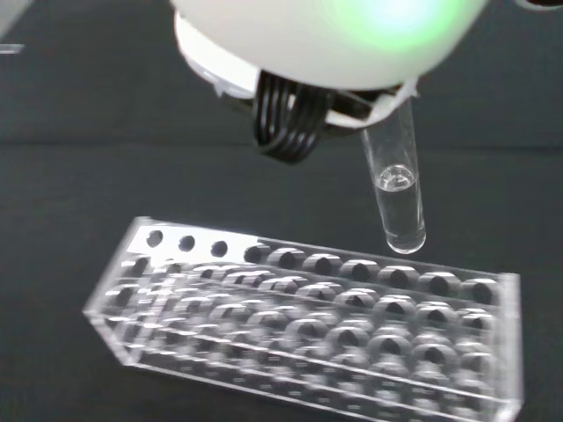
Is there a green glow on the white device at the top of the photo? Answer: Yes, the white device has a bright green glow.
closest to cam between the spot at x=89, y=317 and the spot at x=104, y=113? Answer in a sentence. Answer: The spot at x=89, y=317 is closest.
What's the 3D distance the spot at x=89, y=317 to the rack @ x=308, y=320? Answer in a sentence. Answer: I'd say 0.172 m.
distance from camera to the rack @ x=308, y=320? Answer in a sentence. Answer: It's 0.394 m away.
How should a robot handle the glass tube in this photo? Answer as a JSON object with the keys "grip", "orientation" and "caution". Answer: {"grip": "gentle but secure, on the upper part of the tube", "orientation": "keep it upright", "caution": "move slowly, since it holds liquid and could spill or break"}
Tell me which of the spot at x=41, y=225 and the spot at x=198, y=396 sits nearer to the lens. Answer in a sentence. Answer: It's the spot at x=198, y=396.
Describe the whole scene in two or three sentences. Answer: A white robotic gripper with a green glow and black cables is above a dark surface. A clear tube partly filled with clear liquid extends below it. A transparent rack with rows of round holes stands in the lower part of the view.
